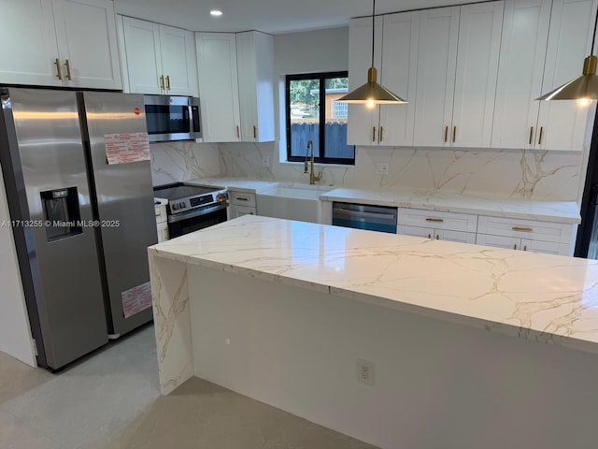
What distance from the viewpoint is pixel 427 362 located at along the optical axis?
1.83 metres

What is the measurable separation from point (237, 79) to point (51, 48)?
177 centimetres

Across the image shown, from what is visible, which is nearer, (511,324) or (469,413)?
(511,324)

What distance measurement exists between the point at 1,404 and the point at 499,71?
3.98m

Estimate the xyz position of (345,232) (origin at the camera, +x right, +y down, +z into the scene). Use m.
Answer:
(0.26, 0.04, 2.35)

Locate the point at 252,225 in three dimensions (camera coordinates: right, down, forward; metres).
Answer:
(-0.27, 0.01, 2.46)

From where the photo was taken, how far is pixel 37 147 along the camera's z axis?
2375 millimetres

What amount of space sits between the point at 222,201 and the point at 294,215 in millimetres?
750

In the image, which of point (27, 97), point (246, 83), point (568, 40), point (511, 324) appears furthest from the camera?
point (246, 83)

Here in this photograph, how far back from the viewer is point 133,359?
2791 mm

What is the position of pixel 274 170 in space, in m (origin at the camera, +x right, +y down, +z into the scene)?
(-0.28, -0.60, 4.63)

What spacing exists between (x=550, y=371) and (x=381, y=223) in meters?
2.02

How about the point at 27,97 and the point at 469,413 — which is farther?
the point at 27,97

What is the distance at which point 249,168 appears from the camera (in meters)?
4.78

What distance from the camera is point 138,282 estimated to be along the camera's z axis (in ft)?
10.2

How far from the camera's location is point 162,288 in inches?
90.2

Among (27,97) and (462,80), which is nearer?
(27,97)

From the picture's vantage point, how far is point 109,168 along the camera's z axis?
9.16 ft

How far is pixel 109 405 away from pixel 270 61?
3.43 metres

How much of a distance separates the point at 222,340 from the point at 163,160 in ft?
7.97

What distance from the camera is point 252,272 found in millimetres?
1777

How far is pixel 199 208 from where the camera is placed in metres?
3.79

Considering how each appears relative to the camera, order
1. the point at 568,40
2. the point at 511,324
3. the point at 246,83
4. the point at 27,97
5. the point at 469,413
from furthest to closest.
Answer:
the point at 246,83 → the point at 568,40 → the point at 27,97 → the point at 469,413 → the point at 511,324
